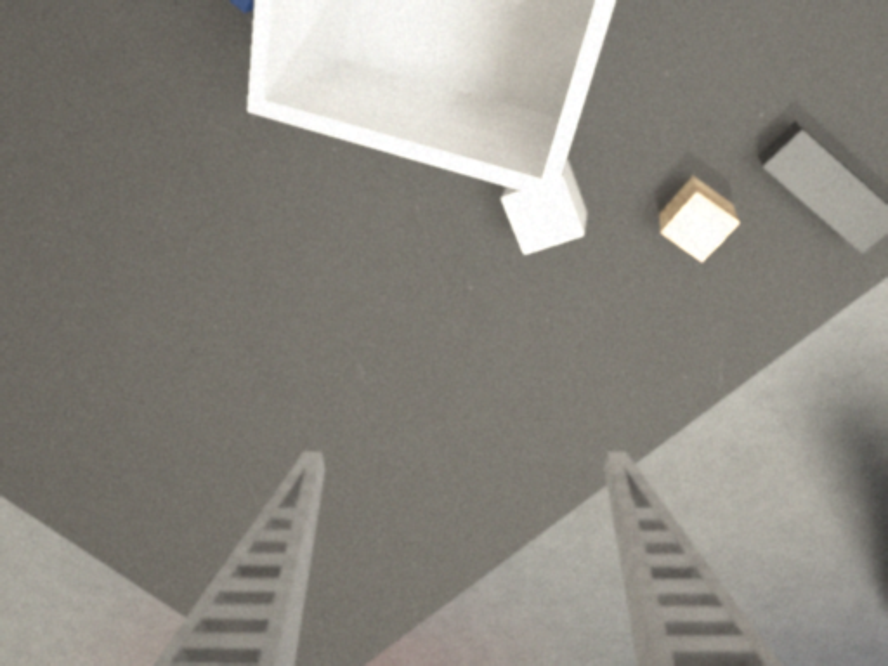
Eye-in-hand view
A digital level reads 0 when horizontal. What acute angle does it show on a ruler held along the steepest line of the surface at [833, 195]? 0°
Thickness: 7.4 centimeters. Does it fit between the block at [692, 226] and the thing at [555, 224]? No
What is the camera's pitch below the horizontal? 58°
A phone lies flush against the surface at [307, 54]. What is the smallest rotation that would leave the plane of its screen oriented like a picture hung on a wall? 0°
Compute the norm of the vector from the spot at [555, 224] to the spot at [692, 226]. 8.5 centimeters
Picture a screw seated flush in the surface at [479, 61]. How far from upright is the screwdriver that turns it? 0°
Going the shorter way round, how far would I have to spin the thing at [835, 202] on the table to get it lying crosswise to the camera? 36°
